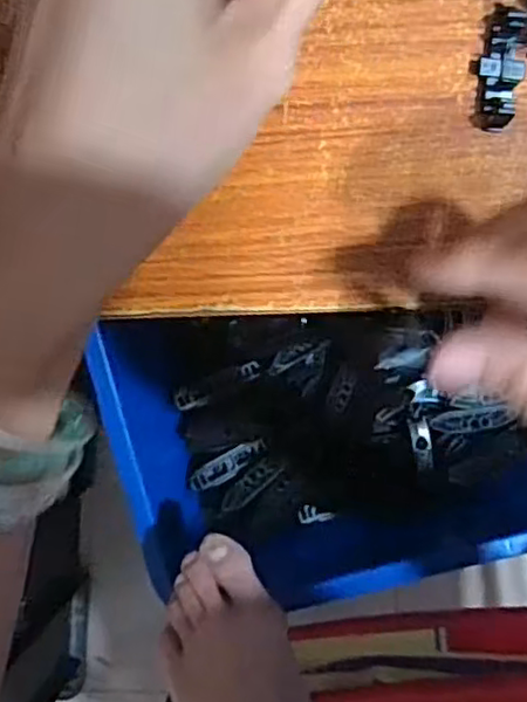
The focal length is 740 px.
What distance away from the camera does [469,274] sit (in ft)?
0.550

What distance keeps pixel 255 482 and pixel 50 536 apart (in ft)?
0.985

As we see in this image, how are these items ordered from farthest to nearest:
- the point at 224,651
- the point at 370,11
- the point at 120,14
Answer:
1. the point at 224,651
2. the point at 370,11
3. the point at 120,14

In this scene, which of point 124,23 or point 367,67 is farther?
point 367,67

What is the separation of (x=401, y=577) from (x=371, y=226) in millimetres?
372

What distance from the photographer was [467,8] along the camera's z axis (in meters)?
0.212

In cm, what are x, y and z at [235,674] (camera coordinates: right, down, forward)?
(-1.4, 18.3, 45.1)

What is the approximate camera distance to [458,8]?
0.212m

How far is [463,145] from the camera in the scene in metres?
0.218

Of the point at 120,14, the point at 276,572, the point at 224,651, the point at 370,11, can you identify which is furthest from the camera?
the point at 276,572

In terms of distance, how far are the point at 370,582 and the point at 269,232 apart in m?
0.376

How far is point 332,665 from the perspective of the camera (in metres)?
0.563

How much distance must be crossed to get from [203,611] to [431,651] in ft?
0.623

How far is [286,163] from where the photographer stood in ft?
0.745

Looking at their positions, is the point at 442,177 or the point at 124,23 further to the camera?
the point at 442,177

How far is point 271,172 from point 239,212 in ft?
0.053

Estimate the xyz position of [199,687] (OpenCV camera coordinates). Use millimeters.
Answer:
(-36, 193, 459)

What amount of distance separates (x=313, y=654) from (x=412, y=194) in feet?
1.414

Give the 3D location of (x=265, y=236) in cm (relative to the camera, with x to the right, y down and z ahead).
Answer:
(0.1, -3.7, 23.1)

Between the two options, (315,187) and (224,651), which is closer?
(315,187)

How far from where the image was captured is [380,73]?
0.717 ft

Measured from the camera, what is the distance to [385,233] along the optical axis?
0.226 meters

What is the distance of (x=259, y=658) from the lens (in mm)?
453
